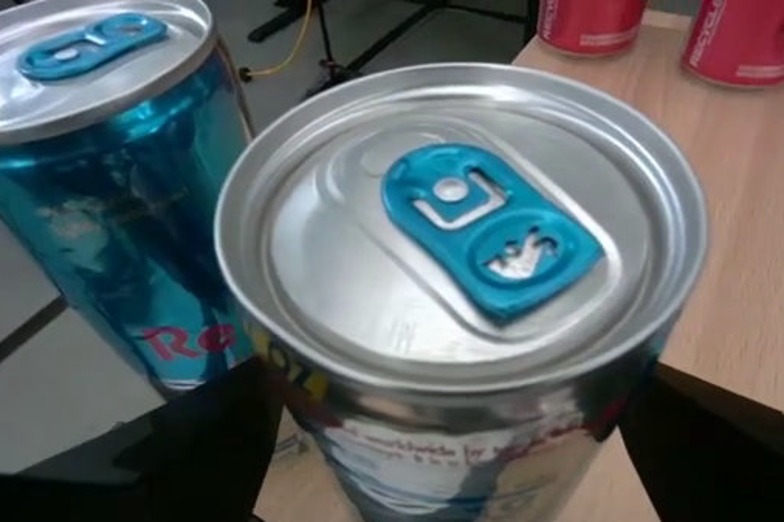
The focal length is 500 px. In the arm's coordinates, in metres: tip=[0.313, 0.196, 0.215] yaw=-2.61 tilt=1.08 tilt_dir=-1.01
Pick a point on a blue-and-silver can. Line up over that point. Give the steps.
Blue-and-silver can: at (73, 99)
Going straight down, the gripper lands at: (444, 488)
Gap right in the image ≈ -0.055 m
Gap up in the image ≈ 0.014 m
Image right, in the arm's axes = (cos(yaw), sin(yaw)) = (cos(-2.61), sin(-2.61)) = (-0.862, -0.507)
Image up, in the arm's axes = (-sin(yaw), cos(yaw)) = (0.507, -0.862)
Move = gap right × image right + gap up × image up = -0.055 × (-0.862, -0.507) + 0.014 × (0.507, -0.862) = (0.055, 0.016) m
Target = tip + move = (0.313, 0.196) + (0.055, 0.016) = (0.368, 0.212) m
Distance to move = √(0.055² + 0.016²) = 0.057 m
Lined up already (within 0.02 m)? 0.057 ≥ 0.02, so no
